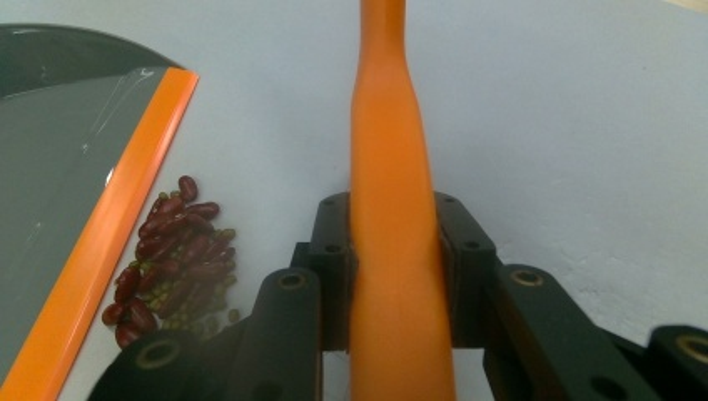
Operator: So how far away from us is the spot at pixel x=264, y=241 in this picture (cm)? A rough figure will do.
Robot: 16 centimetres.
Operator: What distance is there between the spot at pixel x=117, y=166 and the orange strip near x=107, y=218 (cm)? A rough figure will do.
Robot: 3 centimetres.
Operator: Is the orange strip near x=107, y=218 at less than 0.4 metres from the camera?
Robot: Yep.
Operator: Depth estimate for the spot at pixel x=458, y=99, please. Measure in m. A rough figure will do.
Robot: 0.21 metres.
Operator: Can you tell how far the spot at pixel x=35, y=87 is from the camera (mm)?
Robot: 208 millimetres.
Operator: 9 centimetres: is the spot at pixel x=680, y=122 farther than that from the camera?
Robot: Yep.
